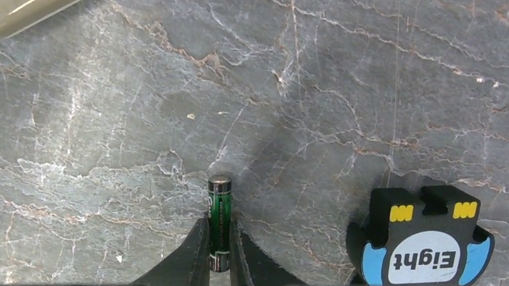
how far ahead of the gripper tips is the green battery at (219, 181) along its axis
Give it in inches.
0.3 inches
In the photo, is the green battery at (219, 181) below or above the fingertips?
above
